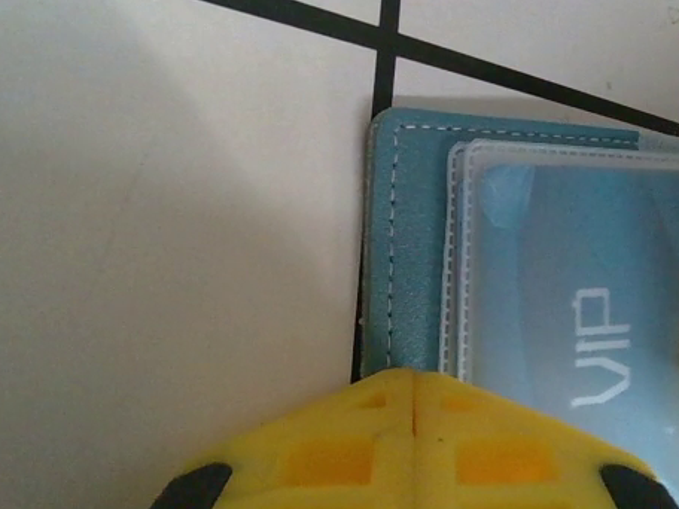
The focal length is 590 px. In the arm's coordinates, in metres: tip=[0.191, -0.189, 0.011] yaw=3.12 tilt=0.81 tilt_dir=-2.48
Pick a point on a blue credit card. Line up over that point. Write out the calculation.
Blue credit card: pixel (594, 267)
Going straight down, the gripper lands at: (388, 394)
Error right in the picture ~ 0.035 m
Error up in the picture ~ 0.020 m
Picture right, in the arm's axes = (cos(yaw), sin(yaw)) = (cos(3.12), sin(3.12)) = (-1.000, 0.022)
Picture up, in the arm's axes = (-sin(yaw), cos(yaw)) = (-0.022, -1.000)
Move = error right * picture right + error up * picture up = 0.035 * (-1.000, 0.022) + 0.020 * (-0.022, -1.000) = (-0.035, -0.019) m
Target = tip + move = (0.191, -0.189) + (-0.035, -0.019) = (0.156, -0.208) m
Distance to move = sqrt((-0.035)**2 + (-0.019)**2) = 0.040 m
Lined up already (within 0.02 m)? 0.040 >= 0.02, so no
